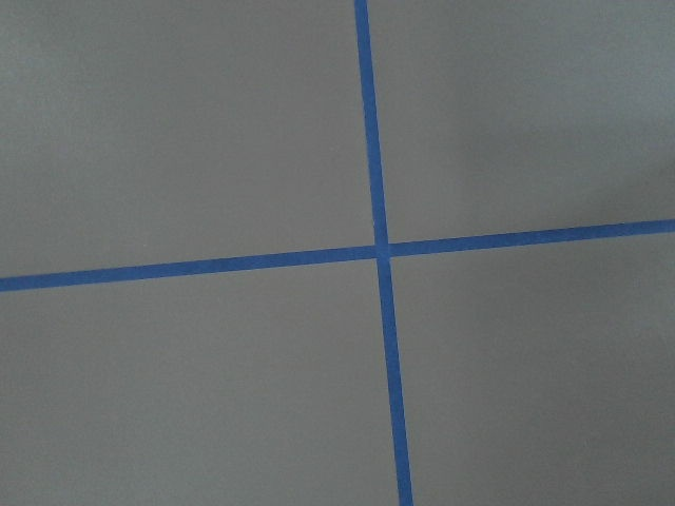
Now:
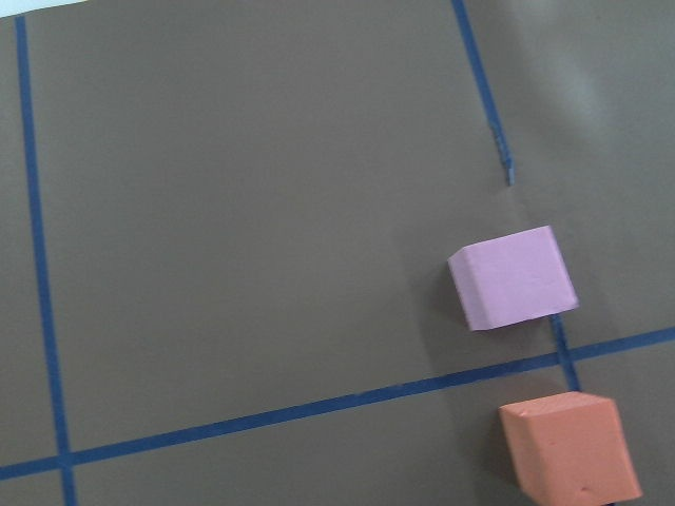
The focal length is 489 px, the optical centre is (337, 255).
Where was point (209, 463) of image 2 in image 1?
[531, 269]
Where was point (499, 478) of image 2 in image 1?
out of view
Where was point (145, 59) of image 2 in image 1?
out of view
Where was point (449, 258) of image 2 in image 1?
out of view
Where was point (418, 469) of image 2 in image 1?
out of view
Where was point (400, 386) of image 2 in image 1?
out of view
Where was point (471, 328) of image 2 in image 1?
out of view
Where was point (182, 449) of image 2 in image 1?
[505, 253]
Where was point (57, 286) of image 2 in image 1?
[376, 70]
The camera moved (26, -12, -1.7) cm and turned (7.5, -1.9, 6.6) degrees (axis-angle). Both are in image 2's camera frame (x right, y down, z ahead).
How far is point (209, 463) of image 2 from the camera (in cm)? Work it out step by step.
Same point in image 1: (531, 269)
Lens distortion: small
Corrected for the turn = (531, 269) rotated by (-7.5, 1.9, -6.6) degrees = (556, 310)
Disparity in x = 556 - 209 = 347 px
Pixels from centre = 556 - 337 = 219 px
Depth = (focal length · move right - pixels from centre · move ahead) / disparity = (489 · 26 - 219 · (-1.7)) / 347 = (12714 - (-372.3)) / 347 = 13086.3 / 347 = 37.7 cm
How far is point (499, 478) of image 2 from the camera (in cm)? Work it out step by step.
Same point in image 1: out of view, so can't triangulate
Depth by eye ≈ 37.1 cm
